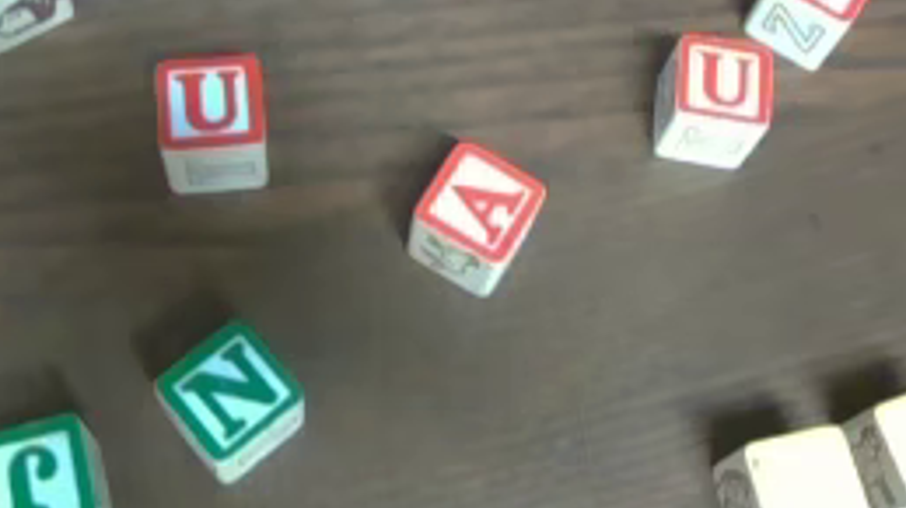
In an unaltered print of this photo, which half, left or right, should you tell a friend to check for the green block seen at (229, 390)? Left
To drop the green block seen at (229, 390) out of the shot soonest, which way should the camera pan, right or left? Right
